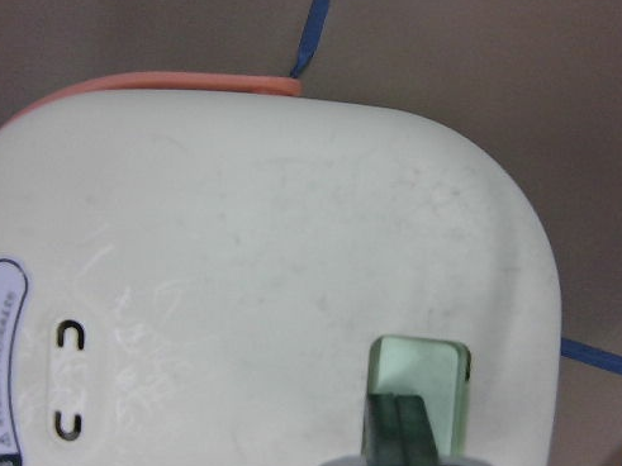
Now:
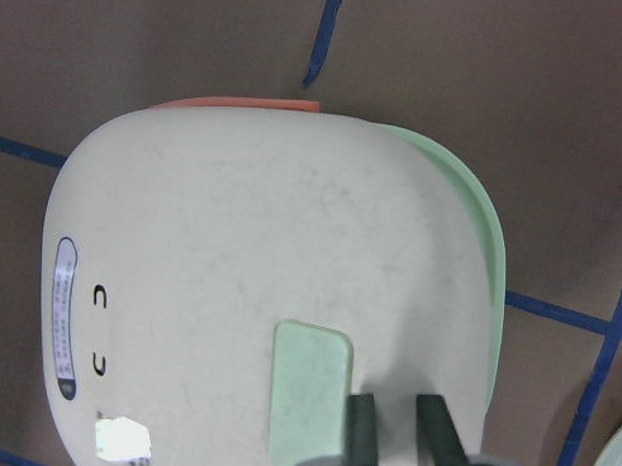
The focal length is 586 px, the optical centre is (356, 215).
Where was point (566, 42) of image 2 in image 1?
[607, 28]
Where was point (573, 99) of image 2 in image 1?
[615, 97]
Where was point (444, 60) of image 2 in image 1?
[459, 48]
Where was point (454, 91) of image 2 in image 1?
[471, 86]
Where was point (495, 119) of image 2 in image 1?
[521, 120]
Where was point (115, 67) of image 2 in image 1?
[68, 55]
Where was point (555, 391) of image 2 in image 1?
[592, 454]
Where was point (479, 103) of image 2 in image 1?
[501, 100]
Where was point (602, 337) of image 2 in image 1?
out of view
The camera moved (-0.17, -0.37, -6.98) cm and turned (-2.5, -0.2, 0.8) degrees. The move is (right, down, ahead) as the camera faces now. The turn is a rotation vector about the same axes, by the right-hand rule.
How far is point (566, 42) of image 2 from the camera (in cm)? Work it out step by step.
In image 1: (607, 28)
Lens distortion: small
With the camera's turn undone = (607, 28) rotated by (2.5, 0.2, -0.8) degrees = (610, -4)
Shift in y = -4 - 42 = -46 px
Pixels from centre = -4 - 215 = -219 px
Depth = (focal length · move down - pixels from centre · move ahead) / shift = (586 · (-0.37) - (-219) · (-6.98)) / (-46) = (-216.82 - 1528.62) / (-46) = -1745.44 / (-46) = 37.9 cm
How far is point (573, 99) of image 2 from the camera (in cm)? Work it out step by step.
In image 1: (615, 97)
Lens distortion: small
With the camera's turn undone = (615, 97) rotated by (2.5, 0.2, -0.8) degrees = (618, 66)
Shift in x = 618 - 573 = 45 px
Pixels from centre = 618 - 356 = 262 px
Depth = (focal length · move right - pixels from centre · move ahead) / shift = (586 · (-0.17) - 262 · (-6.98)) / 45 = (-99.62 - (-1828.76)) / 45 = 1729.14 / 45 = 38.4 cm
